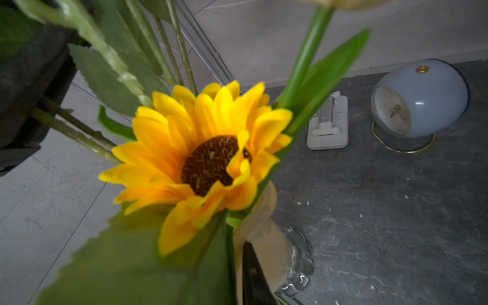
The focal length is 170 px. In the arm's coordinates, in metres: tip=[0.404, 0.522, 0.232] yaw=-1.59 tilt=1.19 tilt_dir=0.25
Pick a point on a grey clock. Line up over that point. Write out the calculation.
Grey clock: pixel (419, 97)
Where the gripper would land: (319, 276)
Offset right in the image ≈ 0.164 m
Offset up in the image ≈ 0.145 m
Image right, in the arm's axes = (cos(yaw), sin(yaw)) = (cos(-1.59), sin(-1.59)) = (-0.019, -1.000)
Image up, in the arm's axes = (-sin(yaw), cos(yaw)) = (1.000, -0.019)
Move = offset right · image right + offset up · image up = 0.164 · (-0.019, -1.000) + 0.145 · (1.000, -0.019) = (0.142, -0.167) m
Goal = tip + move = (0.404, 0.522) + (0.142, -0.167) = (0.546, 0.355) m
Length of the move = √(0.142² + (-0.167)²) = 0.219 m
Lined up before the move (within 0.02 m)? 0.219 ≥ 0.02, so no
